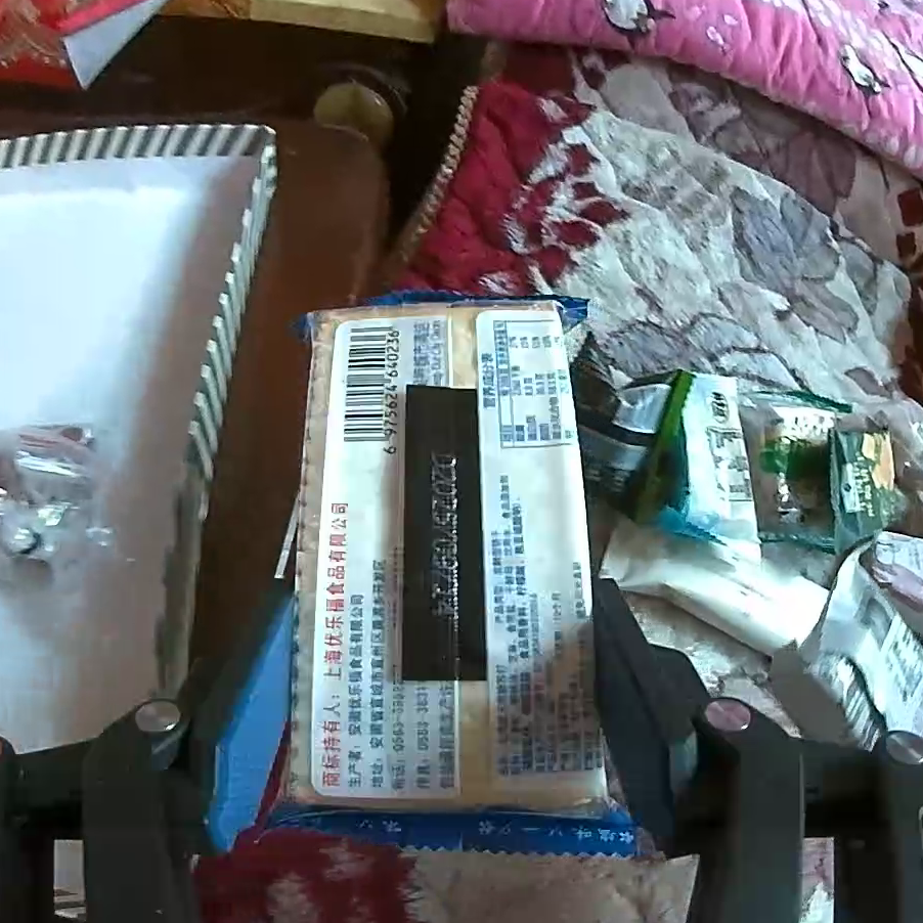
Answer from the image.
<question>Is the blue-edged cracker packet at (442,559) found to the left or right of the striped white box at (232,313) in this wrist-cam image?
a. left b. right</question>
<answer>b</answer>
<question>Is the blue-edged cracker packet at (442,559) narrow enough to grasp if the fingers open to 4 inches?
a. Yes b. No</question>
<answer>a</answer>
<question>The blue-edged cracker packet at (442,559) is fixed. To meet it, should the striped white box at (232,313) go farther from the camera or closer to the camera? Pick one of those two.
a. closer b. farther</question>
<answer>a</answer>
